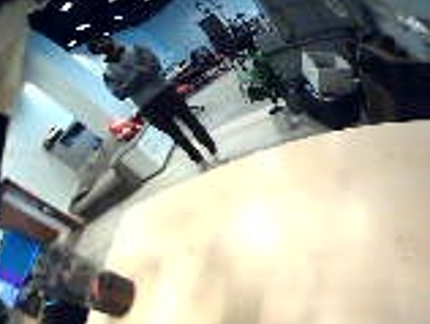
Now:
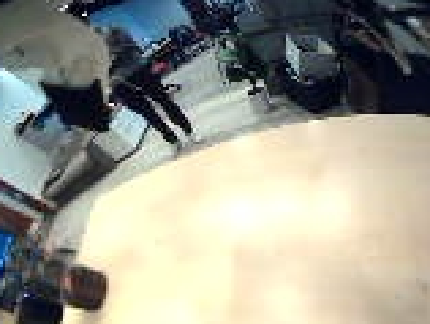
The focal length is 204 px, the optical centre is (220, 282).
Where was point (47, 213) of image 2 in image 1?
[75, 228]
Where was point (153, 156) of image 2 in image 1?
[179, 174]
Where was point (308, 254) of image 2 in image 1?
[338, 260]
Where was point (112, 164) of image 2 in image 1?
[138, 183]
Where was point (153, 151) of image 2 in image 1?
[179, 170]
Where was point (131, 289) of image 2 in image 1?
[158, 298]
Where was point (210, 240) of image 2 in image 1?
[239, 249]
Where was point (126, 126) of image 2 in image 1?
[152, 146]
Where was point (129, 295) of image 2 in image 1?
[156, 303]
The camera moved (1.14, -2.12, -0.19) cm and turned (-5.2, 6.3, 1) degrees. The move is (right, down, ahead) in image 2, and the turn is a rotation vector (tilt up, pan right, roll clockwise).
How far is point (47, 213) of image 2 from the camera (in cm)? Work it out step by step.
In image 1: (75, 228)
Lens distortion: too large to triangulate
Depth ≈ 315.7 cm
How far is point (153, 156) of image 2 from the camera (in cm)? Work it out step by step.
In image 1: (179, 174)
Lens distortion: too large to triangulate
Depth ≈ 207.1 cm
